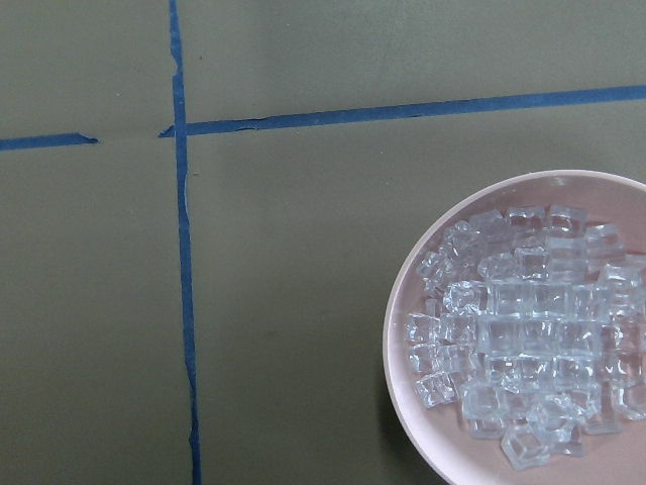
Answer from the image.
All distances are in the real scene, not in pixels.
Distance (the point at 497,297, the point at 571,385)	75 mm
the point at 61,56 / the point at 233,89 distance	159 mm
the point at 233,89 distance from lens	384 mm
